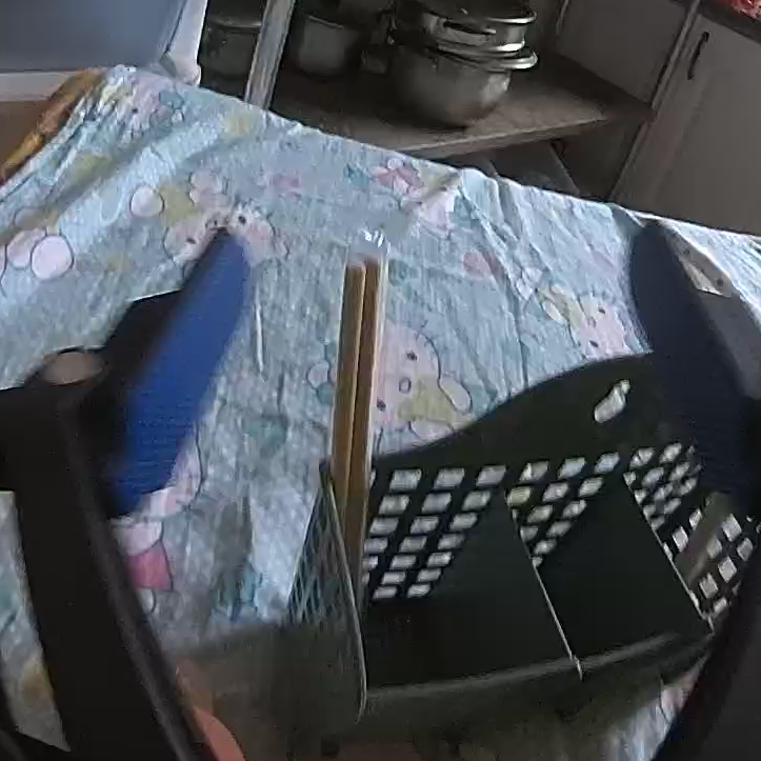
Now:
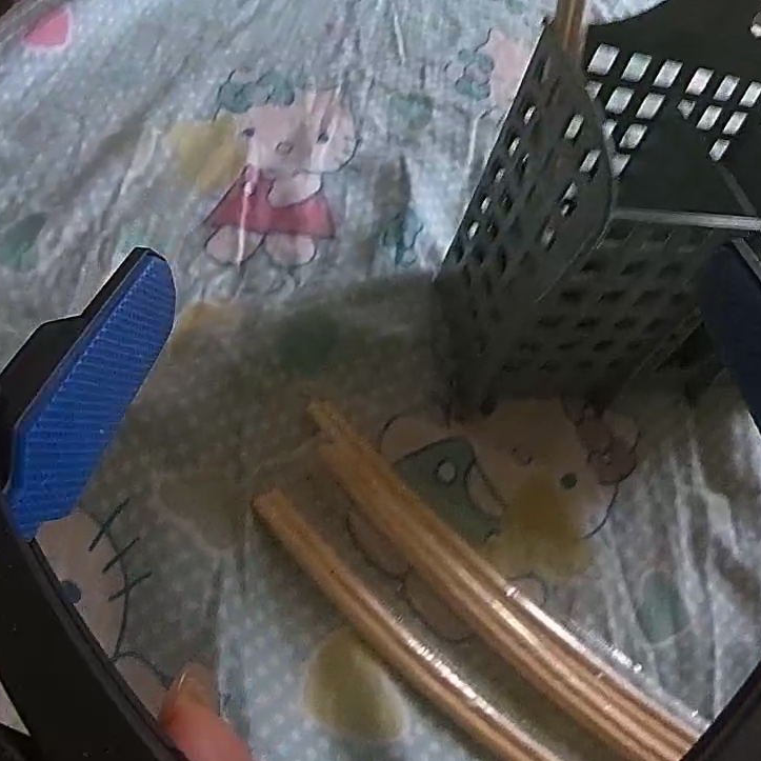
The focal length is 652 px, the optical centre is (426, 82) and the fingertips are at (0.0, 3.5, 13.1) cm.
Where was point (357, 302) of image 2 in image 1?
[193, 662]
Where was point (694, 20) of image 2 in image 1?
[517, 424]
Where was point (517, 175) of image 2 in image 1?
[315, 593]
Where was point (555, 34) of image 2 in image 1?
[334, 483]
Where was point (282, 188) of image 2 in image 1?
[121, 539]
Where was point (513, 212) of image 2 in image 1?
[314, 625]
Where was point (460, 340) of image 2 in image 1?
[299, 695]
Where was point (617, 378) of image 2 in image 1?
[473, 720]
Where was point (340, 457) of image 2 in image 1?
out of view
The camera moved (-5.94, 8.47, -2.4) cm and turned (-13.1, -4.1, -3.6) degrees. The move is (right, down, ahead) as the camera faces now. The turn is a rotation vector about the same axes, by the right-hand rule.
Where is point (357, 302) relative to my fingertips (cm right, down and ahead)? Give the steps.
Match in image 1: (193, 662)
Lens distortion: too large to triangulate
Depth ≈ 22.4 cm
Right of the camera ≈ -2.5 cm
Down from the camera ≈ 7.9 cm
Offset = (right, down, depth) − fingertips = (-2.5, 7.9, 22.4) − (0.0, 3.5, 13.1) = (-2.5, 4.4, 9.3) cm
Between the fingers? no
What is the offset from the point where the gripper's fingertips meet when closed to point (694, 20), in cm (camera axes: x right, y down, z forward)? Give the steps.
Match in image 1: (517, 424)
Lens distortion: too large to triangulate
Depth ≈ 21.2 cm
Right of the camera ≈ 9.3 cm
Down from the camera ≈ -2.2 cm
Offset = (right, down, depth) − fingertips = (9.3, -2.2, 21.2) − (0.0, 3.5, 13.1) = (9.3, -5.7, 8.1) cm
Between the fingers? no
